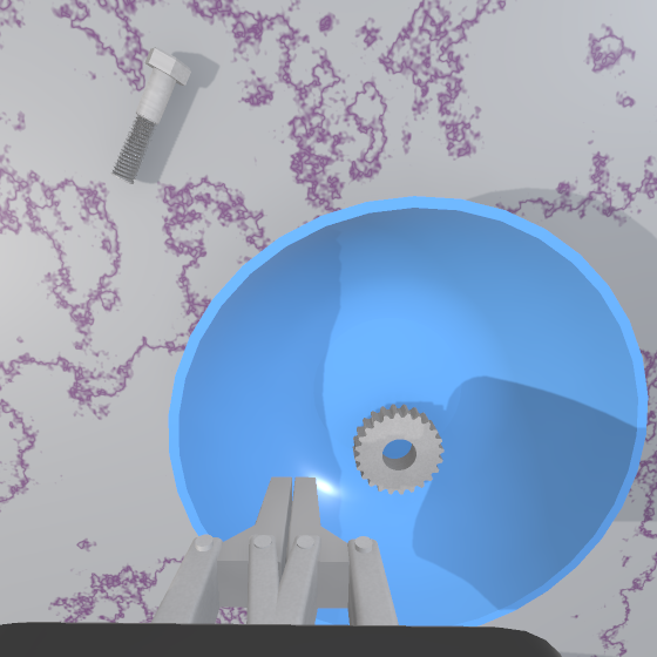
Tell me the distance from the camera to the bowl located at x=444, y=351. Give it in millimeters. Tell me briefly. About 185 millimetres from the camera.
How far back from the lens is the bolt located at x=150, y=109 (millimeters)? Tell me briefly. 156 millimetres, roughly.
Which has the larger distance to the camera, the spot at x=298, y=43 or the gear located at x=405, y=466? Answer in a sentence. The gear located at x=405, y=466 sits farther back.
How far away from the viewer does the spot at x=548, y=554 sit (millimeters)? Answer in a sentence. I'd say 162 millimetres.
camera to the spot at x=617, y=21 distance pls
Give it in millimeters. Tell me briefly. Roughly 163 millimetres from the viewpoint.
Depth estimate for the spot at x=300, y=471, please. Give it in millimeters. Tell me briefly. About 187 millimetres from the camera.
